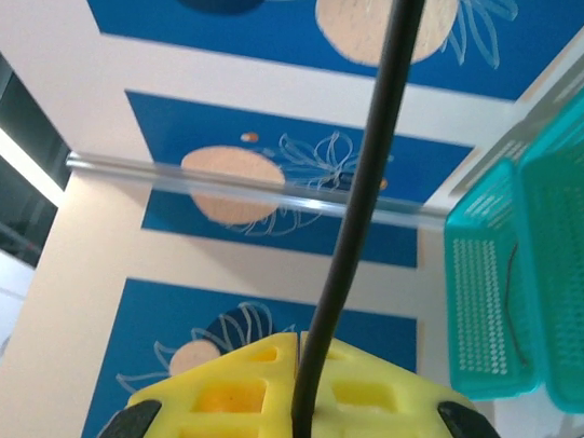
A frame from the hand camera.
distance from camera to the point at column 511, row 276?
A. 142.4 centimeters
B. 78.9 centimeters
B. 78.9 centimeters
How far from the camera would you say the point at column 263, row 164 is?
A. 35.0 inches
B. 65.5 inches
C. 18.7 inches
A. 35.0 inches
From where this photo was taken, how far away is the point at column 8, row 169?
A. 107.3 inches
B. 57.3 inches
A. 107.3 inches
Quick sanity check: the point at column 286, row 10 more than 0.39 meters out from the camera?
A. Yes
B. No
A. Yes
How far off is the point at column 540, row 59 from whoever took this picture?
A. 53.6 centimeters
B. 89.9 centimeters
A. 53.6 centimeters
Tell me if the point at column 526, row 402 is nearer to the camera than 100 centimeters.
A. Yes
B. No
A. Yes
